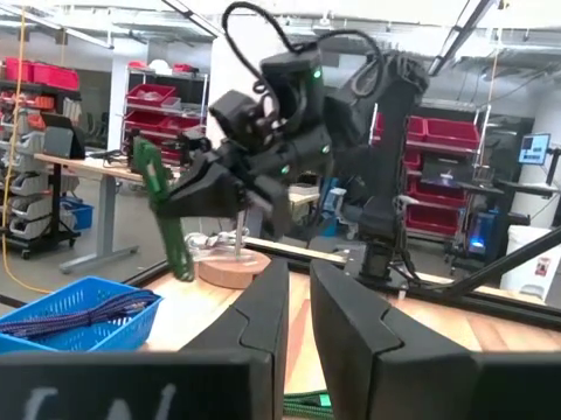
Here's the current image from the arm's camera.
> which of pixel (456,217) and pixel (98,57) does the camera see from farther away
Pixel (98,57) is more distant.
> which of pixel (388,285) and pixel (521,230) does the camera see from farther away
Pixel (521,230) is more distant.
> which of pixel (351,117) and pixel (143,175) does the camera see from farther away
Pixel (351,117) is more distant.
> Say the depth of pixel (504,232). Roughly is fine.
It's roughly 3.7 m from the lens.
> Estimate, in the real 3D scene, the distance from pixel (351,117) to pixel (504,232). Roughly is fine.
roughly 3.9 m
